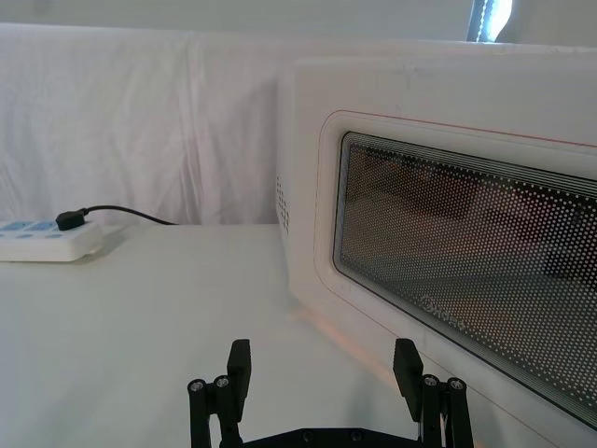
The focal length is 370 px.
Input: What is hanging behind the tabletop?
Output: A whitish cloth
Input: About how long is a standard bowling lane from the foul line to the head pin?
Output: About 18 metres (60 feet)
Input: Give me the range from the camera to point <129, 252>.
Output: 50.8 cm.
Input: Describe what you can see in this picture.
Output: A white microwave with a dark, dotted window stands on the right of a pale tabletop. On the left, a black plug and cord are connected to a block with blue markings, and a light cloth hangs behind. A black two-fingered gripper reaches in from the bottom.
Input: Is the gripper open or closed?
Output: The gripper is open.
Input: What's the depth to point <465, 19>?
Output: 83.3 cm.
Input: Answer this for the image: the power strip at <46, 239> closer to the camera than point <310, 399>?
Output: No.
Input: Farther one, point <568, 369> or point <74, 105>?
Output: Point <74, 105>.
